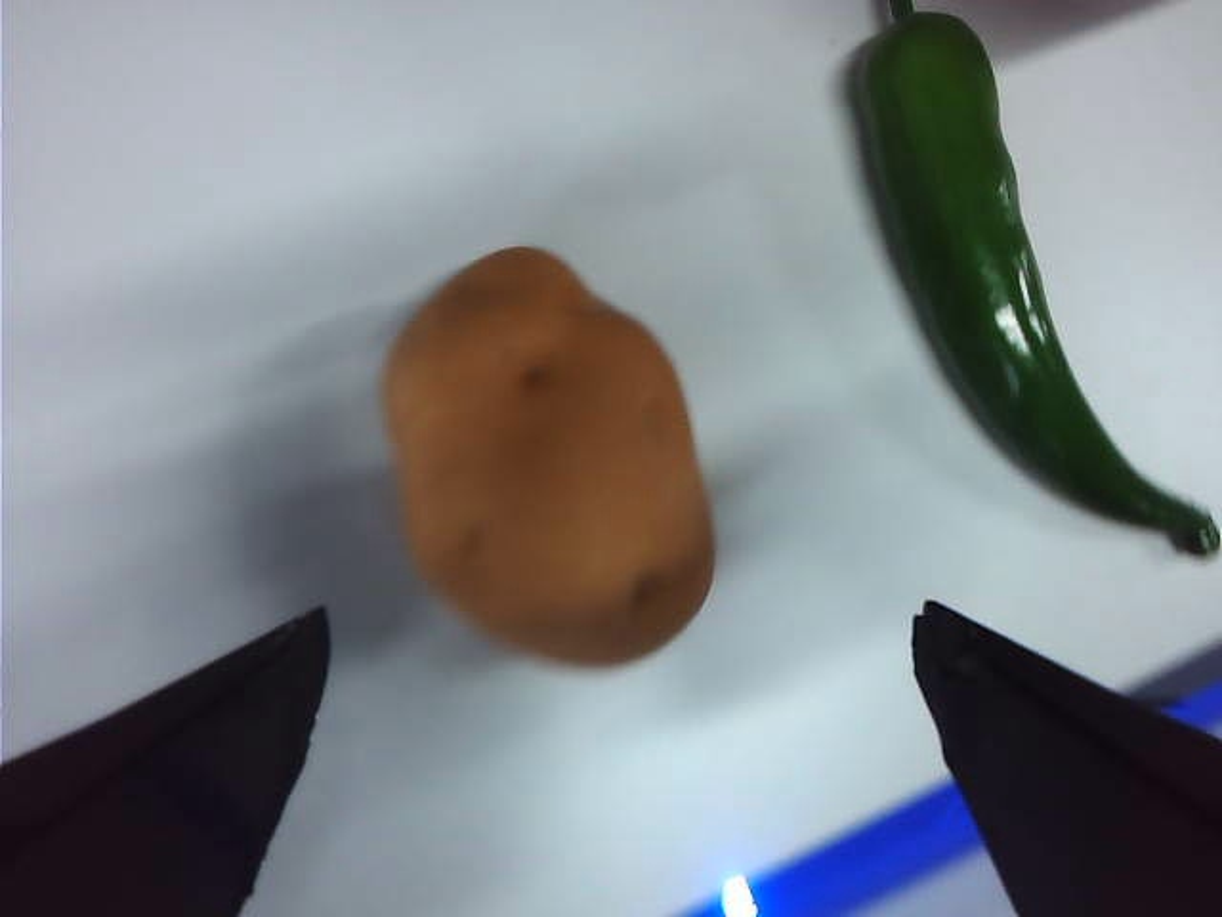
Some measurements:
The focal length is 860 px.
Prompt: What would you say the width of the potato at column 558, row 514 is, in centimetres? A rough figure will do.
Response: Approx. 6 centimetres

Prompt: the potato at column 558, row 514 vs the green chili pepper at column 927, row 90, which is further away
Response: The green chili pepper

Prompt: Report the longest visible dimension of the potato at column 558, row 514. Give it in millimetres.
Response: Approx. 92 millimetres

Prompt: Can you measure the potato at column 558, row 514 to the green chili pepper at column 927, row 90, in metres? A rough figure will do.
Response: Approx. 0.15 metres

